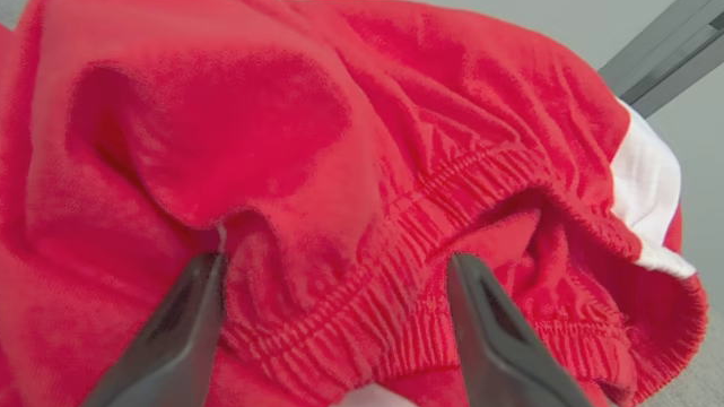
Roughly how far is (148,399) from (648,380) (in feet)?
0.48

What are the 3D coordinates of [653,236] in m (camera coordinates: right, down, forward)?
(0.096, 0.011, 0.189)

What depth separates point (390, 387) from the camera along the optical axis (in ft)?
0.36

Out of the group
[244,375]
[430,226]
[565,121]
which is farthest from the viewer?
[565,121]

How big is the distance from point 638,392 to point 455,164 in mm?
86

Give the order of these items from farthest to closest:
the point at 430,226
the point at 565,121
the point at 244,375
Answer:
1. the point at 565,121
2. the point at 430,226
3. the point at 244,375

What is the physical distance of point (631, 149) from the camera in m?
0.19

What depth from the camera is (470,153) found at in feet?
0.48

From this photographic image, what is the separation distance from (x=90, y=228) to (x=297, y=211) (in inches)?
1.40

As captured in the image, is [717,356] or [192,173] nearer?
[192,173]

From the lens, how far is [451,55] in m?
0.17

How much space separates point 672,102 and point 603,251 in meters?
0.38

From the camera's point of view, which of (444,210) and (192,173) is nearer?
(192,173)

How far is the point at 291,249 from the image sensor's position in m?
0.09

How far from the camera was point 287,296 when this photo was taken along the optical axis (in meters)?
0.09

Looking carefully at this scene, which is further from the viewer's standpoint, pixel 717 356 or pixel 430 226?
pixel 717 356

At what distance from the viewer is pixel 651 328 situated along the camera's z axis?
0.17 m

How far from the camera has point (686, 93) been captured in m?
0.47

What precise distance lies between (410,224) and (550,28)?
1.369ft

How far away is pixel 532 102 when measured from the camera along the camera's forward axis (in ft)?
0.56

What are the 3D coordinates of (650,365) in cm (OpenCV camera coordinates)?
(8.4, 4.7, 16.3)

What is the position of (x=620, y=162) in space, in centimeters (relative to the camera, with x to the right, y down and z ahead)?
(8.6, -1.3, 19.2)

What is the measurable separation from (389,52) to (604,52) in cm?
37.3
